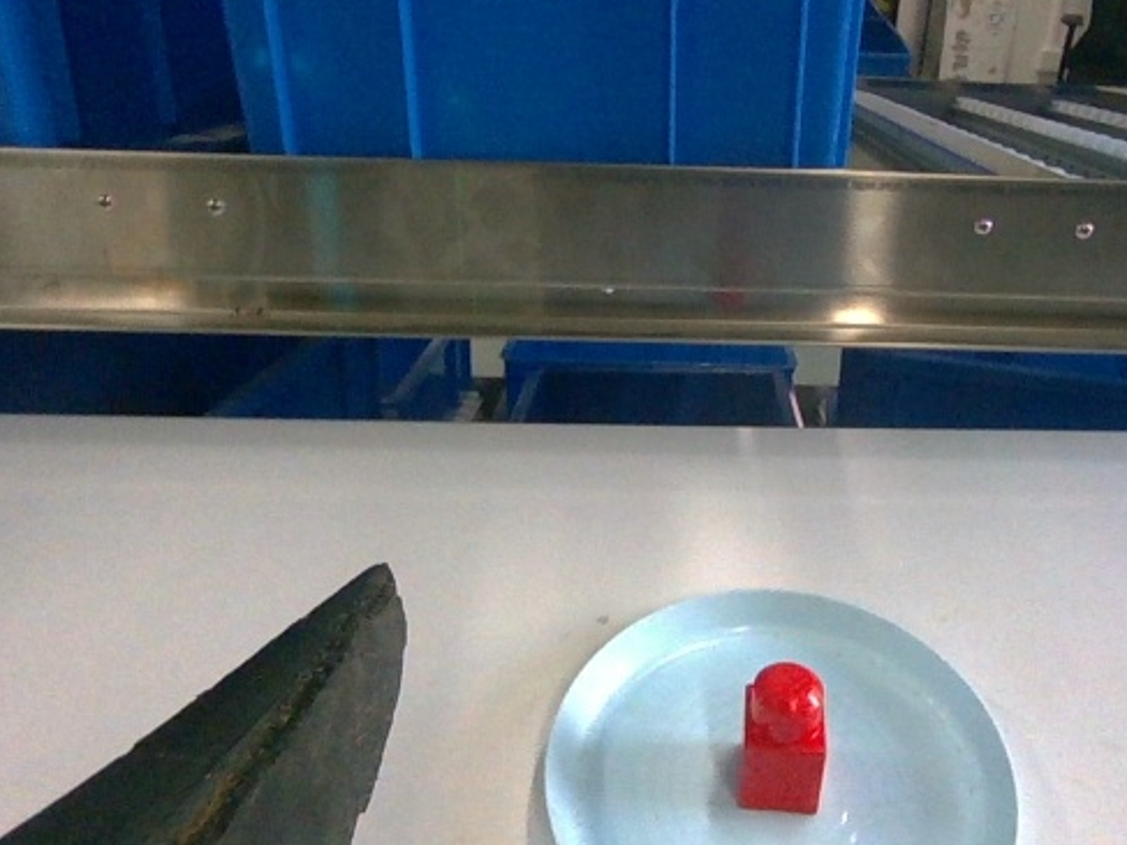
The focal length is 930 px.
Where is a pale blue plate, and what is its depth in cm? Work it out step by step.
Location: (922, 746)
Endpoints: (544, 759), (1007, 759)
Span in the image = 1007 - 544 = 463 px
Real span ≈ 18.4 cm
Depth = focal length × real span / span in the image = 930 × 18.4 / 463 = 37.0 cm
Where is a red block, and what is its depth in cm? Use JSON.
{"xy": [783, 737], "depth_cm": 34.5}
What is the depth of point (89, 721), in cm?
39.1
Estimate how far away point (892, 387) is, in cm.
83.4
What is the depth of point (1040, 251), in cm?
51.3
